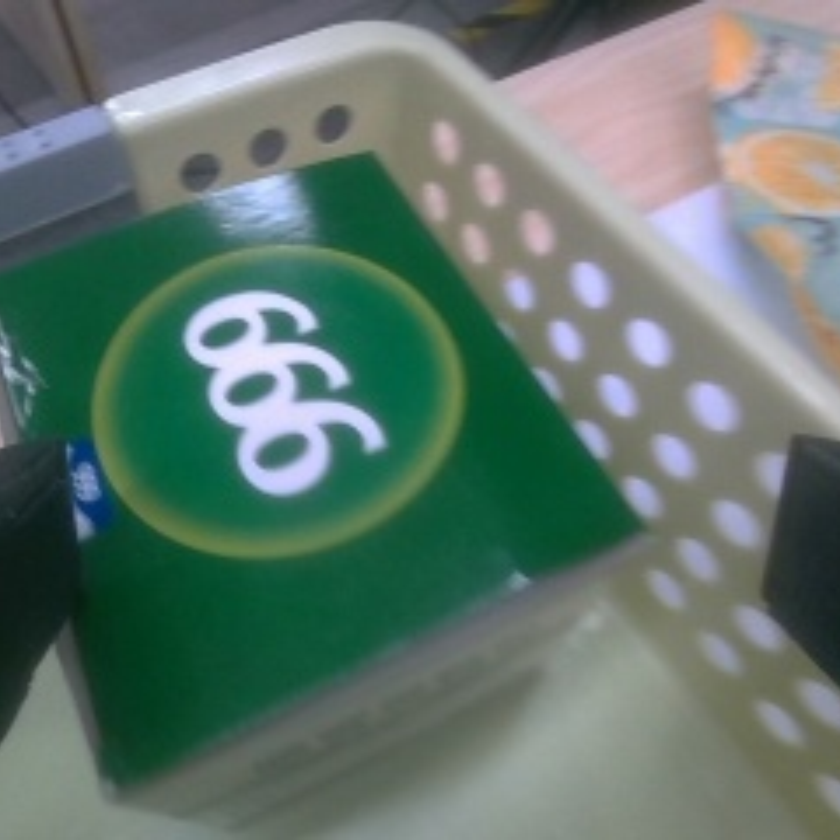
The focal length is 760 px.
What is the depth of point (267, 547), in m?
0.099
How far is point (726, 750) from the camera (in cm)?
15.6
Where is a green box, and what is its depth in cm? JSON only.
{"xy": [348, 551], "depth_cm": 9.9}
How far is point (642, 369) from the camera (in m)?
0.134
